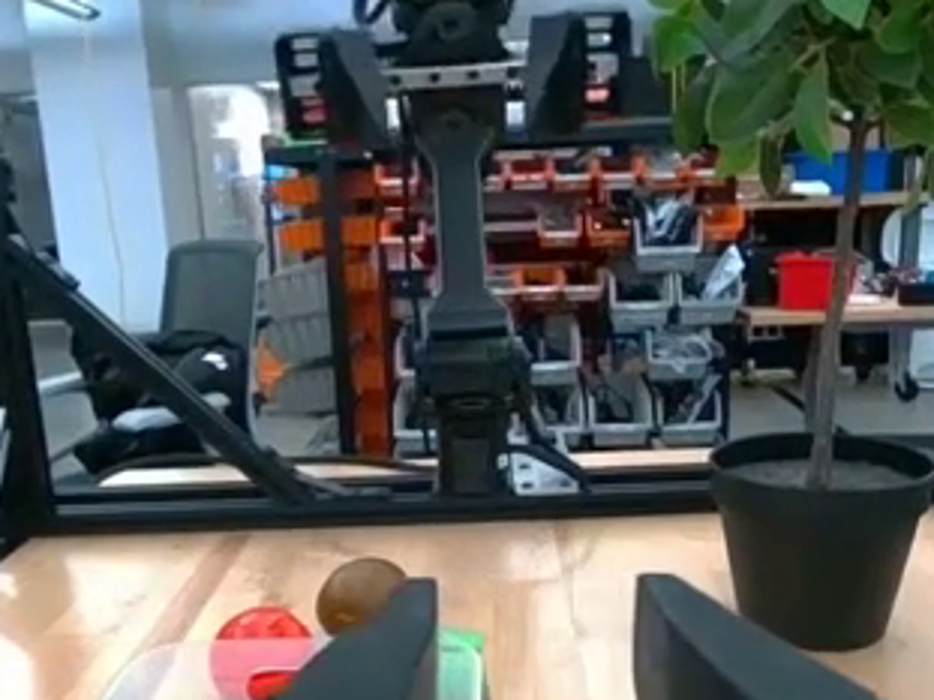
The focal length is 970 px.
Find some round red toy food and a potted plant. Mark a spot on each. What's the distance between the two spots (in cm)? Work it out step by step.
Round red toy food: pixel (259, 653), depth ≈ 48.3 cm
Potted plant: pixel (860, 19), depth ≈ 36.0 cm
Offset in the image plane ≈ 36.0 cm
Depth offset = 48.3 − 36.0 = 12.3 cm
Straight-line distance = √(offset in the image plane² + depth offset²) = √(36.0² + 12.3²) = 38.0 cm
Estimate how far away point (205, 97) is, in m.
4.973
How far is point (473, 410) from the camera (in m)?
0.746
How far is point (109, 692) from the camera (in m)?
0.521
